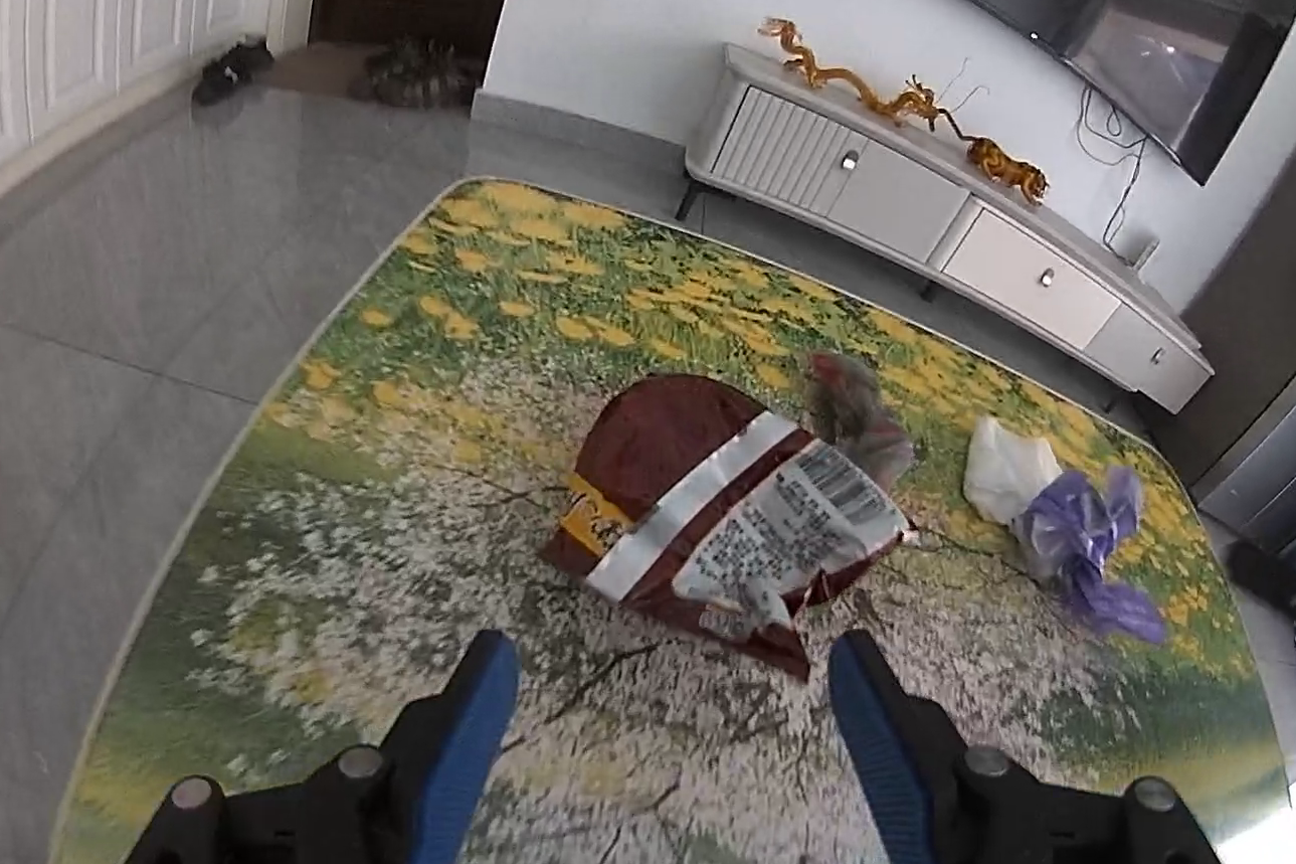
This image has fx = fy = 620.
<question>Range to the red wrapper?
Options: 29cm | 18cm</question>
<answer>18cm</answer>
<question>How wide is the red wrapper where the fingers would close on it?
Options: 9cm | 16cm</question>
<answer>9cm</answer>
